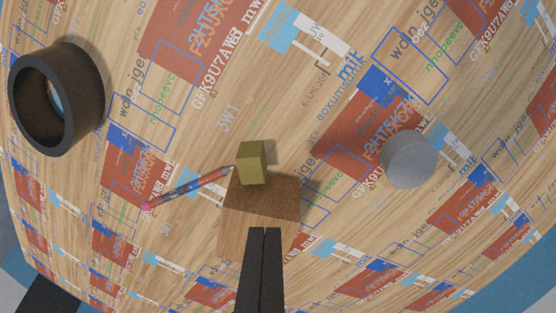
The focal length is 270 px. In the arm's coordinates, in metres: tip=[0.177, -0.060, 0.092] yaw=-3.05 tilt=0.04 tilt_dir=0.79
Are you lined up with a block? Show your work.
Block: pixel (252, 162)
Going straight down, the gripper lands at: (274, 149)
Gap right in the image ~ -0.016 m
Gap up in the image ~ 0.004 m
Image right, in the arm's axes = (cos(yaw), sin(yaw)) = (cos(-3.05), sin(-3.05)) = (-0.996, -0.091)
Image up, in the arm's axes = (-sin(yaw), cos(yaw)) = (0.091, -0.996)
Move = gap right * image right + gap up * image up = -0.016 * (-0.996, -0.091) + 0.004 * (0.091, -0.996) = (0.016, -0.003) m
Target = tip + move = (0.177, -0.060) + (0.016, -0.003) = (0.193, -0.063) m
Length of the move = sqrt(0.016**2 + (-0.003)**2) = 0.016 m
Lined up (within 0.02 m)? 0.016 < 0.02, so yes
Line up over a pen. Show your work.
Pen: pixel (187, 188)
Going straight down, the gripper lands at: (274, 149)
Gap right in the image ~ -0.083 m
Gap up in the image ~ -0.040 m
Image right, in the arm's axes = (cos(yaw), sin(yaw)) = (cos(-3.05), sin(-3.05)) = (-0.996, -0.091)
Image up, in the arm's axes = (-sin(yaw), cos(yaw)) = (0.091, -0.996)
Move = gap right * image right + gap up * image up = -0.083 * (-0.996, -0.091) + (-0.040) * (0.091, -0.996) = (0.079, 0.047) m
Target = tip + move = (0.177, -0.060) + (0.079, 0.047) = (0.256, -0.013) m
Length of the move = sqrt(0.079**2 + 0.047**2) = 0.092 m
Lined up before moving (within 0.02 m)? 0.092 >= 0.02, so no
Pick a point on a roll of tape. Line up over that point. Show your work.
Roll of tape: pixel (72, 91)
Going straight down, the gripper lands at: (274, 149)
Gap right in the image ~ -0.154 m
Gap up in the image ~ 0.072 m
Image right, in the arm's axes = (cos(yaw), sin(yaw)) = (cos(-3.05), sin(-3.05)) = (-0.996, -0.091)
Image up, in the arm's axes = (-sin(yaw), cos(yaw)) = (0.091, -0.996)
Move = gap right * image right + gap up * image up = -0.154 * (-0.996, -0.091) + 0.072 * (0.091, -0.996) = (0.160, -0.058) m
Target = tip + move = (0.177, -0.060) + (0.160, -0.058) = (0.337, -0.118) m
Length of the move = sqrt(0.160**2 + (-0.058)**2) = 0.170 m
Lined up before moving (within 0.02 m)? 0.170 >= 0.02, so no
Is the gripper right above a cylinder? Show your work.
Cylinder: pixel (408, 159)
Going straight down, the gripper lands at: (274, 149)
Gap right in the image ~ 0.110 m
Gap up in the image ~ 0.004 m
Image right, in the arm's axes = (cos(yaw), sin(yaw)) = (cos(-3.05), sin(-3.05)) = (-0.996, -0.091)
Image up, in the arm's axes = (-sin(yaw), cos(yaw)) = (0.091, -0.996)
Move = gap right * image right + gap up * image up = 0.110 * (-0.996, -0.091) + 0.004 * (0.091, -0.996) = (-0.109, -0.014) m
Target = tip + move = (0.177, -0.060) + (-0.109, -0.014) = (0.068, -0.074) m
Length of the move = sqrt((-0.109)**2 + (-0.014)**2) = 0.110 m
Lined up (within 0.02 m)? 0.110 >= 0.02, so no
